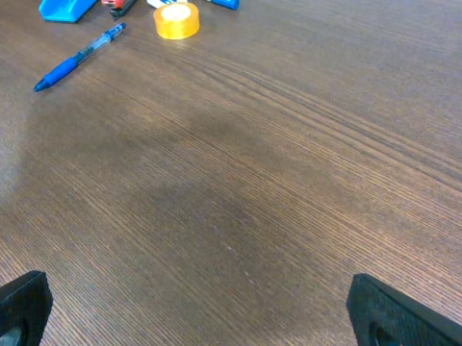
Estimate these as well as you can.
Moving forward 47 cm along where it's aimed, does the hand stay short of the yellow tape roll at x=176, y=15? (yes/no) no
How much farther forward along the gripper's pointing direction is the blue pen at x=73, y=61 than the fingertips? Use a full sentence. Projected onto the approach axis, the distance from the fingertips to the blue pen at x=73, y=61 comes to 29.9 cm.
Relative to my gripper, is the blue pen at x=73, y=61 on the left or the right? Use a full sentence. Relative to my fingers, the blue pen at x=73, y=61 is on my left.
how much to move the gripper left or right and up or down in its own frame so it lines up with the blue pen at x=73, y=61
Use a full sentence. The in-plane displacement from the gripper axis to the blue pen at x=73, y=61 amounts to 14.6 cm left and 3.8 cm up.
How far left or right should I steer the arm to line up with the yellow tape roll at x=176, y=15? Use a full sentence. Measured left/right from the fingertips, the yellow tape roll at x=176, y=15 sits 3.1 cm left.
